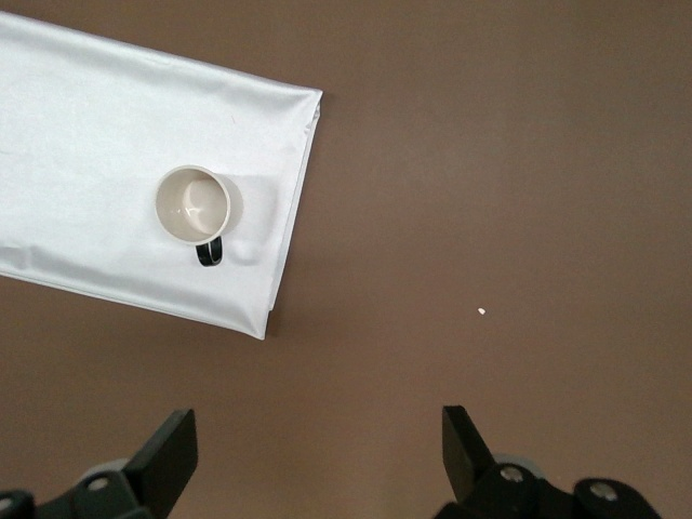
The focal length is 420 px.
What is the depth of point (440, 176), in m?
0.580
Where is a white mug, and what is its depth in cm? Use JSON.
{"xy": [198, 200], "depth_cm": 58.2}
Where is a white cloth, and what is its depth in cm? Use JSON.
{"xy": [102, 114], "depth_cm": 56.5}
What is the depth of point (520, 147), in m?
0.575
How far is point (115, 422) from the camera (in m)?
0.623
